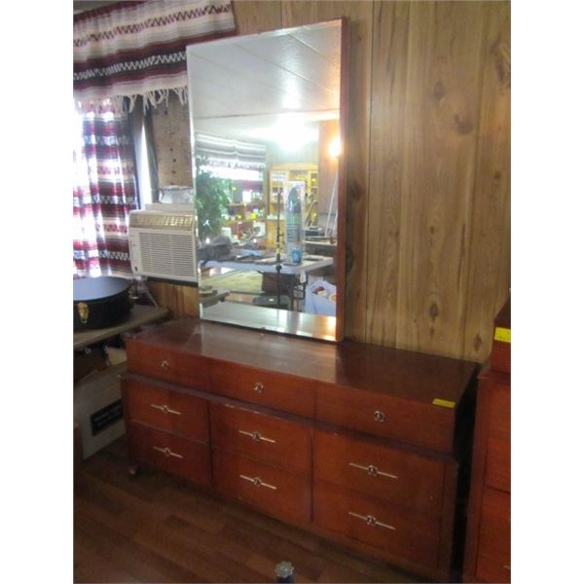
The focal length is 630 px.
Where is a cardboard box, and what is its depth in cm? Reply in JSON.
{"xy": [99, 409], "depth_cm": 262.3}
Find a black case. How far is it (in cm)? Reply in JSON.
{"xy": [100, 302], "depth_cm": 249.0}
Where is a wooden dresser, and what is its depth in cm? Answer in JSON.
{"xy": [310, 433], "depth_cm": 201.4}
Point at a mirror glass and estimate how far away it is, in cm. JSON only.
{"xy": [269, 178], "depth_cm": 229.6}
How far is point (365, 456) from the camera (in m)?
1.944
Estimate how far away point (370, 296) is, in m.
2.253
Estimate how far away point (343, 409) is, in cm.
197.0
